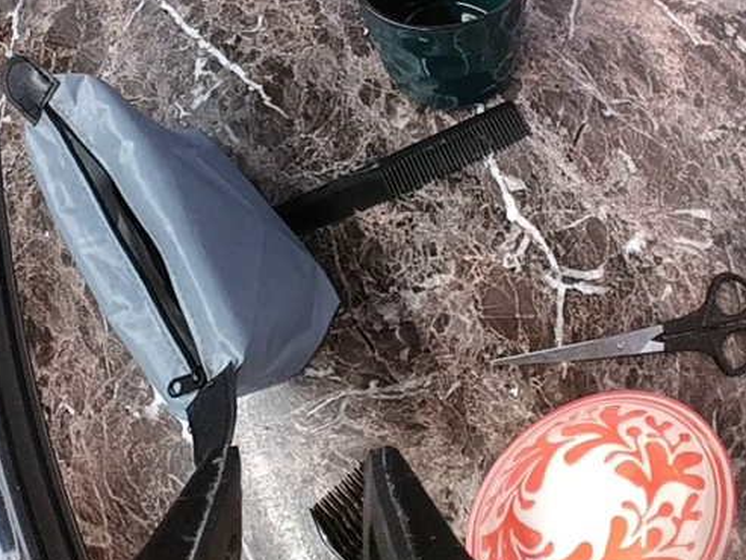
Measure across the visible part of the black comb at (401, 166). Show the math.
True size ~ 2.3 cm
Opposite edges: (395, 153), (412, 190)
Size in the image = sqrt((412 - 395)**2 + (190 - 153)**2) = 41 px
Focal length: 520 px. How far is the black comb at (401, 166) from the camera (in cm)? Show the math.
Distance from the camera = focal length * true size / size in the image = 520 * 2.3 / 41 = 29.2 cm
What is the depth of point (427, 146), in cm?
28.4
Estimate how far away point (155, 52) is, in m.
0.383
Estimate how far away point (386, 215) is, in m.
0.282
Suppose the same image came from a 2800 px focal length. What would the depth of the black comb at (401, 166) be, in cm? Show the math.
Distance from the camera = focal length * true size / size in the image = 2800 * 2.3 / 41 = 157.1 cm
